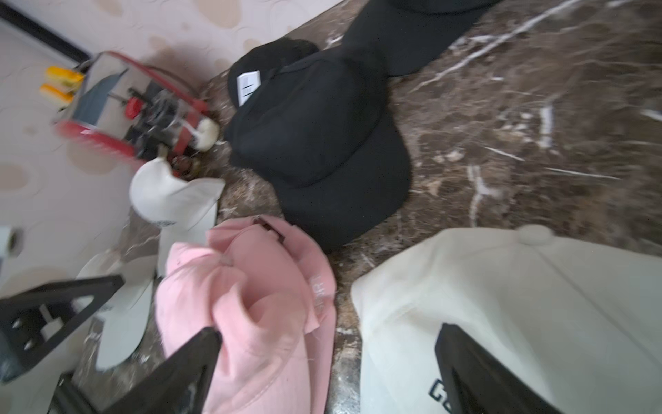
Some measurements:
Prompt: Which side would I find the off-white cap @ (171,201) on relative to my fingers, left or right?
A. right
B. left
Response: B. left

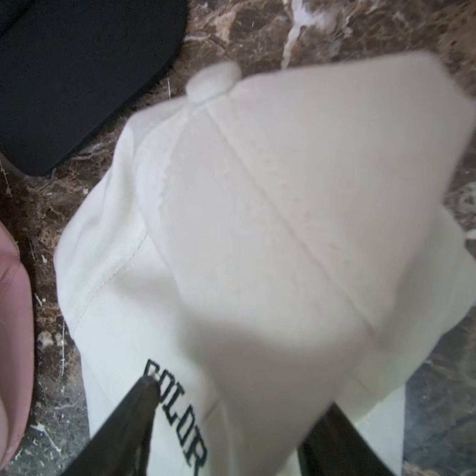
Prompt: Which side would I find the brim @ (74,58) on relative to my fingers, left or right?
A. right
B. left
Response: B. left

